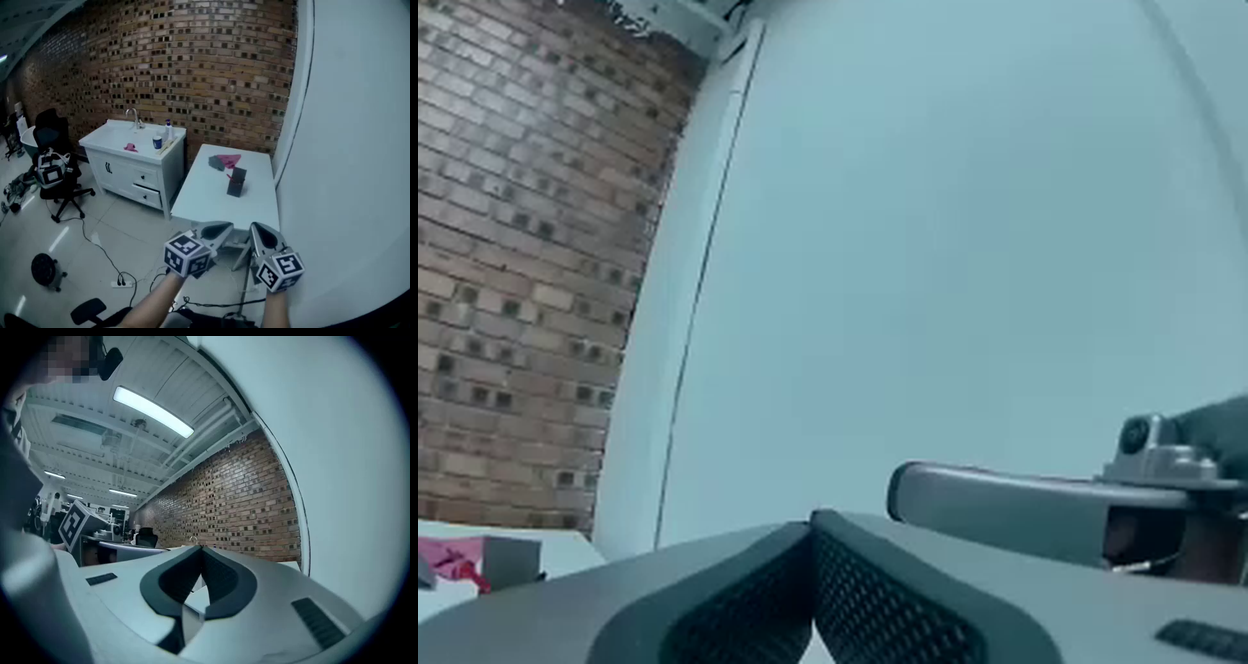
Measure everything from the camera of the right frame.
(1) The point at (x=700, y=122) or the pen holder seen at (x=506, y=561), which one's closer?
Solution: The pen holder seen at (x=506, y=561) is closest.
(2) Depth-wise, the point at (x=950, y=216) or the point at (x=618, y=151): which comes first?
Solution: The point at (x=950, y=216).
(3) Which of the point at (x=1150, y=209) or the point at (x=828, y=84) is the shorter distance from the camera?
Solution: The point at (x=1150, y=209) sits closer.
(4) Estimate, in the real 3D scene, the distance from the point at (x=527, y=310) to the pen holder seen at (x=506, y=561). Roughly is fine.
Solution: Straight line: 717 mm.
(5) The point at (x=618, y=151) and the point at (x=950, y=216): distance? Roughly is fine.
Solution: I get 1114 mm.
